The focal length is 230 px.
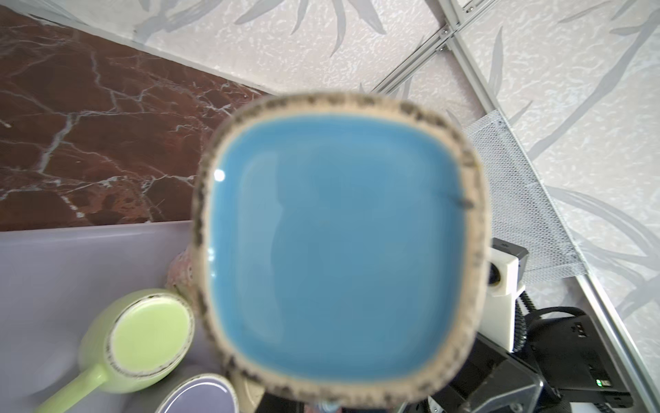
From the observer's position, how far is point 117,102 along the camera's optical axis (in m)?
0.327

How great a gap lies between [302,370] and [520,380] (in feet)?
0.629

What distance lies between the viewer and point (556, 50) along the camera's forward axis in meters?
0.510

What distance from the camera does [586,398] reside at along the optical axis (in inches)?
8.25

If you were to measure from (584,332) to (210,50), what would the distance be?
2.162 feet

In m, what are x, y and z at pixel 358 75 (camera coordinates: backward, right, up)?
(-0.692, 0.089, 0.362)

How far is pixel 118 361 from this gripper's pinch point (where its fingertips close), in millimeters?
177

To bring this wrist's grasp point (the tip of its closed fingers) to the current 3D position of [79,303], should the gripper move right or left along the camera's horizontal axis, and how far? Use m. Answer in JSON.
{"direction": "left", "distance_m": 0.250}

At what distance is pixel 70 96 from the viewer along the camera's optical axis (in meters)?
0.292

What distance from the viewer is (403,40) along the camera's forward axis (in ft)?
2.068

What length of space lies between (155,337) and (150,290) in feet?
0.120

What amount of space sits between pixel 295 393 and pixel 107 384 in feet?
0.658

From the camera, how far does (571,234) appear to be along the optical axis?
1.534 ft

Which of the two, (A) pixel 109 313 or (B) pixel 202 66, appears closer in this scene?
(A) pixel 109 313

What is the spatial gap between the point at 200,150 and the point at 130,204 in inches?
5.20

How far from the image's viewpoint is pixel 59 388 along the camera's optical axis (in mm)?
207

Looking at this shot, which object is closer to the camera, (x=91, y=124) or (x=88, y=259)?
(x=88, y=259)

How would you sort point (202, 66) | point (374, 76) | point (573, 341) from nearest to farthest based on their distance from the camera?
point (573, 341), point (202, 66), point (374, 76)

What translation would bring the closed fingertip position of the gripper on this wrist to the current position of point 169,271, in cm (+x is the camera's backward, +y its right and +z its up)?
(-19.0, -19.5, -2.4)

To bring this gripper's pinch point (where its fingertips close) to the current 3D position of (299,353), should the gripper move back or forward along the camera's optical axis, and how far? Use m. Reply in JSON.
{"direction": "back", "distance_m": 0.022}

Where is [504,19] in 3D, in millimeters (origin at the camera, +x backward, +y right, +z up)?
(-562, 428, 423)

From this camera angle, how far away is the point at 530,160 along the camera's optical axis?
0.552m

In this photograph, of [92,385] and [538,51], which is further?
[538,51]

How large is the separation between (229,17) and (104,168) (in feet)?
1.064

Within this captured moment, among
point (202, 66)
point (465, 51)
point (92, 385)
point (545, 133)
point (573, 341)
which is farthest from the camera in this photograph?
point (465, 51)

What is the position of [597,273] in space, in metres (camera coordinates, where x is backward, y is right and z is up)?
(-0.494, 0.575, -0.136)

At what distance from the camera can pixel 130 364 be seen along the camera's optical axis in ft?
0.562
